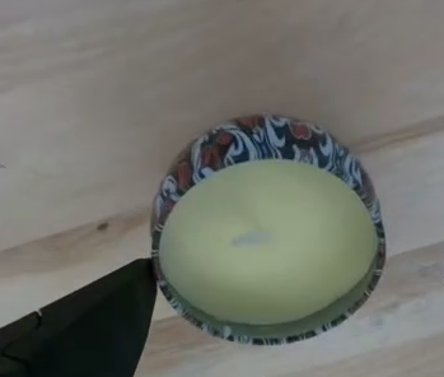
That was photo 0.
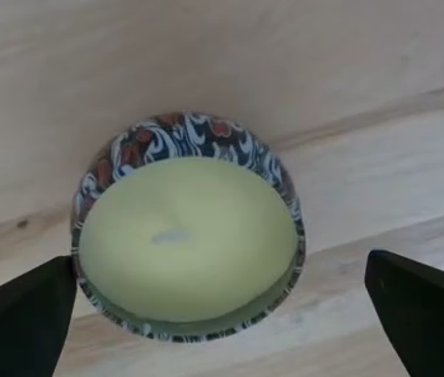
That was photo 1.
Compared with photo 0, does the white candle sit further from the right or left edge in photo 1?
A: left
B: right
B
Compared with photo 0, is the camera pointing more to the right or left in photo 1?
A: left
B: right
B
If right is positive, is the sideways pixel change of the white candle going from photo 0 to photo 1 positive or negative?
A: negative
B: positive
A
